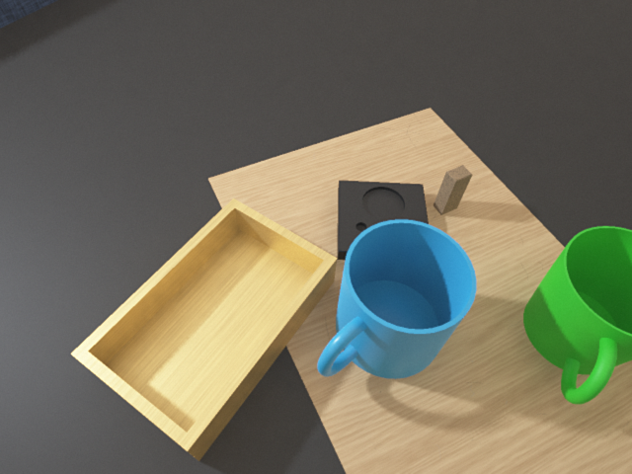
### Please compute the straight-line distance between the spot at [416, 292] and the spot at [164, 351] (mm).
214 millimeters.

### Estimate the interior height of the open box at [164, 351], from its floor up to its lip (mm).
32 millimeters.

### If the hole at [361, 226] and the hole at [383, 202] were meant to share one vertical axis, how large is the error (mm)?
38 millimeters.

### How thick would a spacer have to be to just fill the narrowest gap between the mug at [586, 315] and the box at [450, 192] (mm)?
105 millimeters.

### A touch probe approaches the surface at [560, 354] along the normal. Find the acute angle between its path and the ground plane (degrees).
6°.

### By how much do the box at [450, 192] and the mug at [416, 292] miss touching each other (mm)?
91 millimeters.

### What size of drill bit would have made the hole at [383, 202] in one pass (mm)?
42 millimeters.

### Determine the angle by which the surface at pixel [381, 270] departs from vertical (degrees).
0°.

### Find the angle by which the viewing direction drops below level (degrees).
55°.

